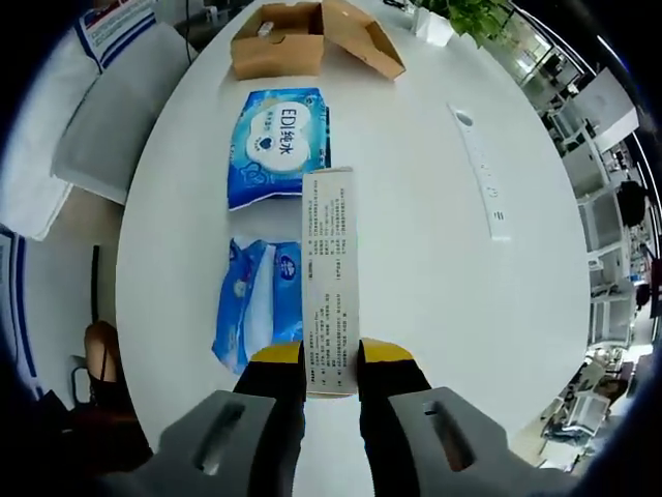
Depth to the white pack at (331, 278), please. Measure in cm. 10.1 cm.
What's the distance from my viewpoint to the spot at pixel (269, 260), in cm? 17.7 cm.
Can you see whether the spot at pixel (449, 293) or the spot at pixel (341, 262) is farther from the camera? The spot at pixel (449, 293).
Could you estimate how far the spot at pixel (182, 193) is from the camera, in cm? 23.6 cm.
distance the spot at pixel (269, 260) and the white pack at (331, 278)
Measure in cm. 9.2 cm.
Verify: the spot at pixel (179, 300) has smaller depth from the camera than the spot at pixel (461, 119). Yep.
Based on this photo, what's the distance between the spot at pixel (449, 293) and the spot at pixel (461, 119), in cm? 34.4 cm.
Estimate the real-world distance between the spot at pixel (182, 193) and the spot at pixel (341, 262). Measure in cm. 25.7 cm.
